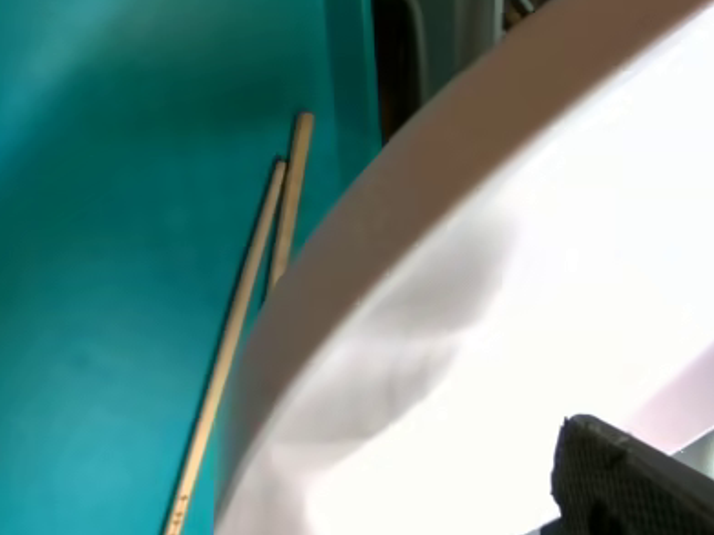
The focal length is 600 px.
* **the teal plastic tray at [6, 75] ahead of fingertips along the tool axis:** 154mm.
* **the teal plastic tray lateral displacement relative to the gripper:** Left: 101mm.
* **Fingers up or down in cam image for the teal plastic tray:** Up.
